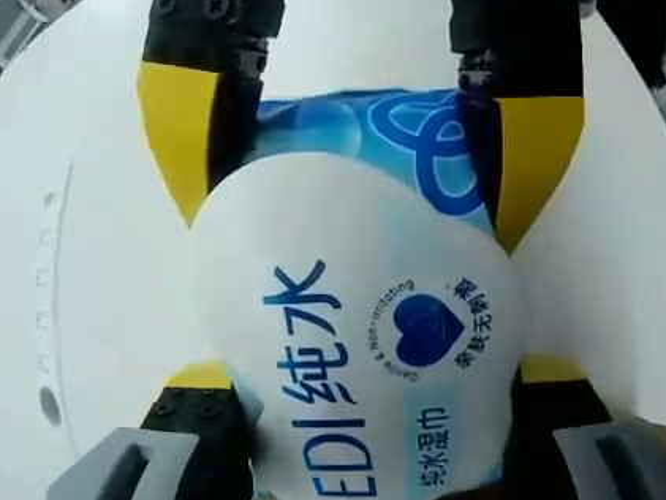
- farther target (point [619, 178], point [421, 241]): point [619, 178]
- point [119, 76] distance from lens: 28 centimeters
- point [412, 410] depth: 7 centimeters
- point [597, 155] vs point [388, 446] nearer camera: point [388, 446]
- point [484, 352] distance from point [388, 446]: 3 centimeters
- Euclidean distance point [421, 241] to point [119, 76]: 37 centimeters
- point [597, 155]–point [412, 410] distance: 22 centimeters
